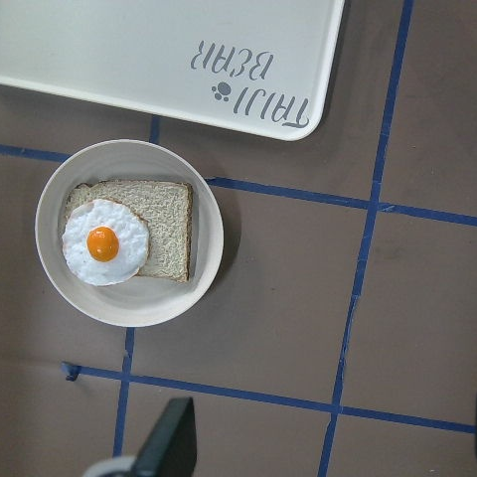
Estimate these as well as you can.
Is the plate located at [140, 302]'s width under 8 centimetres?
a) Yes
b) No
b

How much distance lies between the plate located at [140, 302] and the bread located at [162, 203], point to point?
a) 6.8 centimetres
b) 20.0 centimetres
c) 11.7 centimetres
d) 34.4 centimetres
c

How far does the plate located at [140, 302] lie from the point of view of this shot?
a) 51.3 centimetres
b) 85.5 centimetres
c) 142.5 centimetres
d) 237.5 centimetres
a

